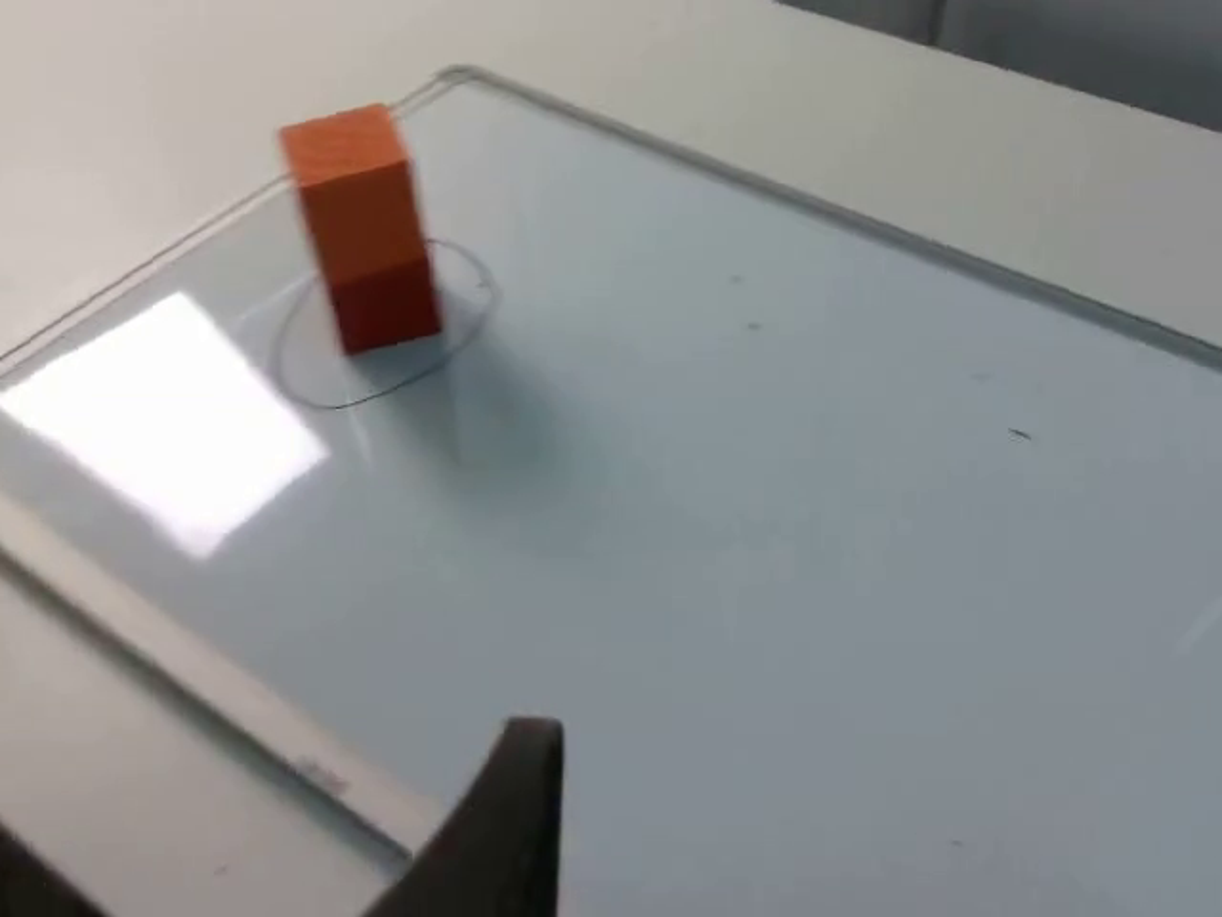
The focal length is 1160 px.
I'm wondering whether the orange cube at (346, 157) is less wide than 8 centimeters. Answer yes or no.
yes

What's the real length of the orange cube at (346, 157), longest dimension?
10.6 centimeters

